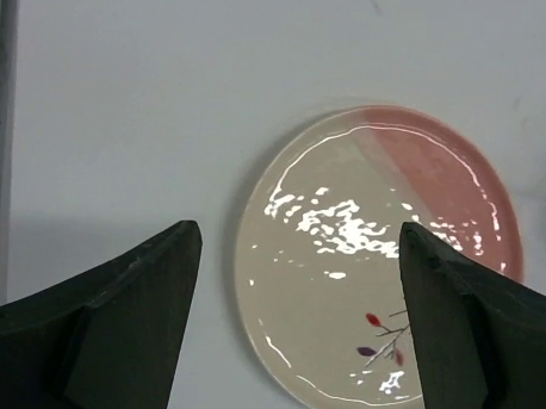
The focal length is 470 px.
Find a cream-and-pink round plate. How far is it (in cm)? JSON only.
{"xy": [321, 305], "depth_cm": 28.9}
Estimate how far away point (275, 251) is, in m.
0.287
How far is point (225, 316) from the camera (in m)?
0.280
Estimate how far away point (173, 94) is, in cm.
28.9
